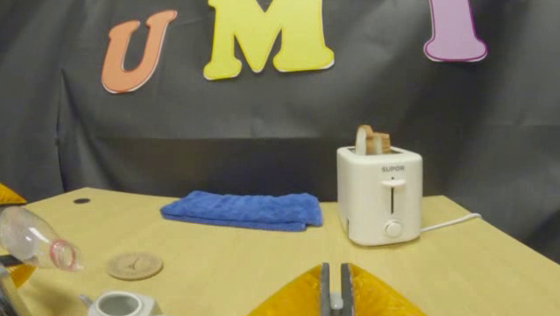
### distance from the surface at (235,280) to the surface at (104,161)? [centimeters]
Estimated: 81.5 cm.

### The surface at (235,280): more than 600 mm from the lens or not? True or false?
False

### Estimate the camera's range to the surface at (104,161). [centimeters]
Its depth is about 91.9 cm.

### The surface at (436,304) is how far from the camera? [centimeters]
It's 25.1 cm away.

